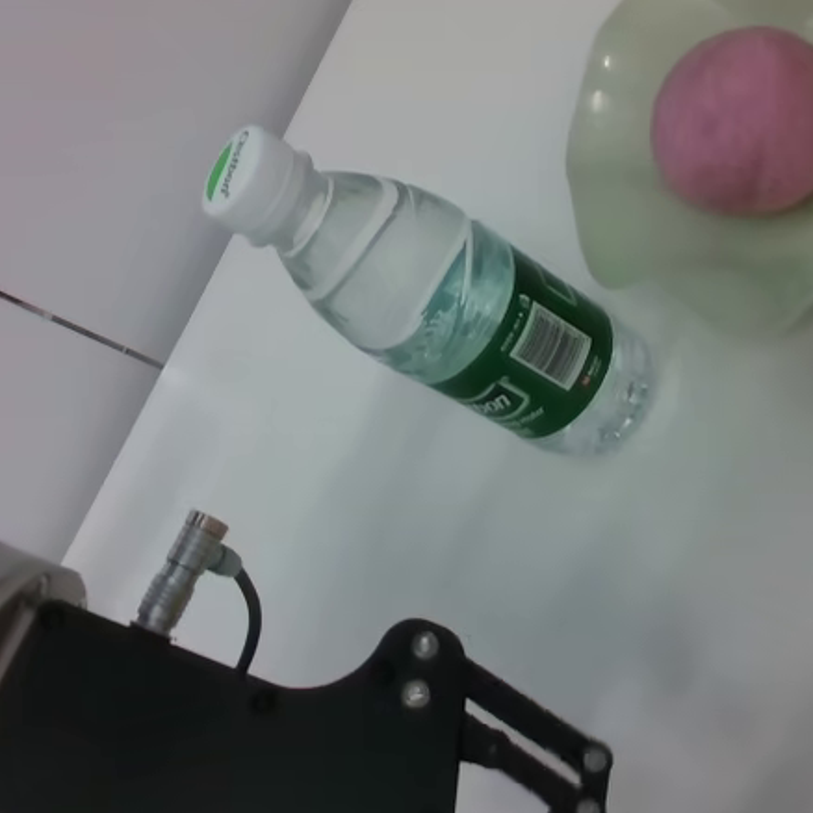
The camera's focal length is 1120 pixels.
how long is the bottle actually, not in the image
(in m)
0.180 meters
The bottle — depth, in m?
0.368 meters
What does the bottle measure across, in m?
0.058 meters
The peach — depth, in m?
0.375 meters
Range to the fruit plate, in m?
0.389 meters
